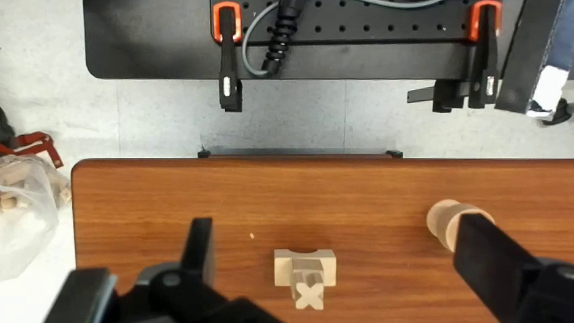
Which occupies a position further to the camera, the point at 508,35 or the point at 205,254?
the point at 508,35

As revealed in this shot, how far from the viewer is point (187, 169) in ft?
1.495

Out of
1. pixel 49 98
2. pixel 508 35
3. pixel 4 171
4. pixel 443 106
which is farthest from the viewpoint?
pixel 49 98

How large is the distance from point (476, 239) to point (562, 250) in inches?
15.54

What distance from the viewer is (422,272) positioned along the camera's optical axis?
1.548 feet

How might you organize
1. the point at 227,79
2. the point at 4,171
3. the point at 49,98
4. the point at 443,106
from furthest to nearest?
1. the point at 49,98
2. the point at 4,171
3. the point at 443,106
4. the point at 227,79

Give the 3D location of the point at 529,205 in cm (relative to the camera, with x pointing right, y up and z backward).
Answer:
(24.4, -4.5, -46.7)

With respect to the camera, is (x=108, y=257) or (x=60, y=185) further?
(x=60, y=185)

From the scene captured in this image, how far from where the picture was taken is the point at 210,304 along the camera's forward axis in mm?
98

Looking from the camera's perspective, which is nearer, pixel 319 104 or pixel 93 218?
pixel 93 218

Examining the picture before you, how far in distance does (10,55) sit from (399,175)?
43.51 inches

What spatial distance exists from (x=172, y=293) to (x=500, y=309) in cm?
9.7

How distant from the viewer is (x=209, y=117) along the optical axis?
3.904ft

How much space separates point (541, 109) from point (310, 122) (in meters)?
0.748

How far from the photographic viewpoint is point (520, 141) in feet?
4.024

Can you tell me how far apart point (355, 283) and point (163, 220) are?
212mm

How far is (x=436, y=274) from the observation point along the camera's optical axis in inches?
18.60

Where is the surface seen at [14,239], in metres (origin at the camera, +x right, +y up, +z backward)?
(-0.687, -0.196, -1.085)

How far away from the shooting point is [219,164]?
1.505 ft

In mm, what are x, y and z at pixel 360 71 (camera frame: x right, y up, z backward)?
(78, 96, -495)

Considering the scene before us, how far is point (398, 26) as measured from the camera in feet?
1.538

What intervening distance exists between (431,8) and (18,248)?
109.4cm

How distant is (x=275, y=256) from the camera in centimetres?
44.5
